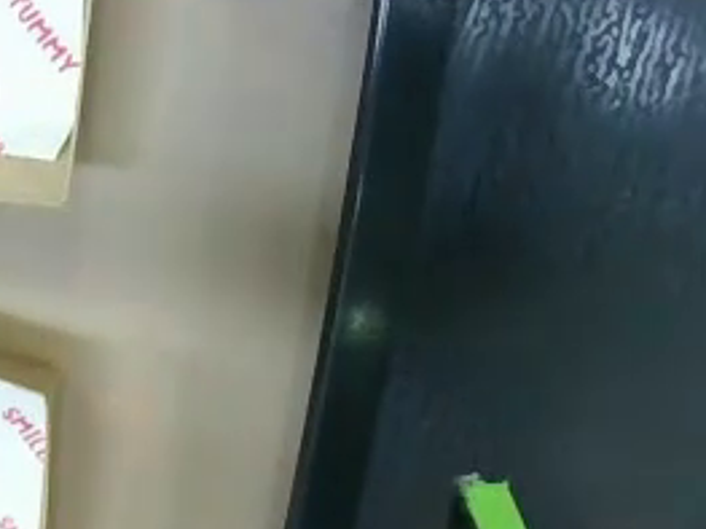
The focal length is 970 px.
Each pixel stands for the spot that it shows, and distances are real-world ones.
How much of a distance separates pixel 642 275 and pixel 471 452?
0.068m

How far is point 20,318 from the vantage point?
269mm

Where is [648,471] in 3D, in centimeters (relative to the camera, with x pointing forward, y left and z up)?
(26.7, -8.5, -5.8)

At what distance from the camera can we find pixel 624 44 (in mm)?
229

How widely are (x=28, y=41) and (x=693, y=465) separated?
0.715ft

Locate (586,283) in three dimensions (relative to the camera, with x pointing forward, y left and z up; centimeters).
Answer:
(24.9, -6.1, -0.5)

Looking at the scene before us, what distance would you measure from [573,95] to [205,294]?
0.363 feet

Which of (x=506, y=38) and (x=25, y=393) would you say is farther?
(x=25, y=393)

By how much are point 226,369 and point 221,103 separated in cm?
7.5

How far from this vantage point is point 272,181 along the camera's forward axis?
251 mm

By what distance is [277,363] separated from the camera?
269 millimetres

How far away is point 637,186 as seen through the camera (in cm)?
24.0

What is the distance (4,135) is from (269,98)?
0.074m

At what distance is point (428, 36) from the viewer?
0.228 metres

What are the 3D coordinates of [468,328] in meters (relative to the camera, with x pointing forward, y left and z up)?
(0.256, -0.031, -0.017)

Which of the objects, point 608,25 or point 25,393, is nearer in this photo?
point 608,25

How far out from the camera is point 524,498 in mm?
272

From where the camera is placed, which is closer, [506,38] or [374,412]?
[506,38]

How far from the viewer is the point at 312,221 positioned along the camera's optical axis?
0.835 feet

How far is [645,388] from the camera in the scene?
0.258m

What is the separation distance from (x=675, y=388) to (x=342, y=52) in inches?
4.98
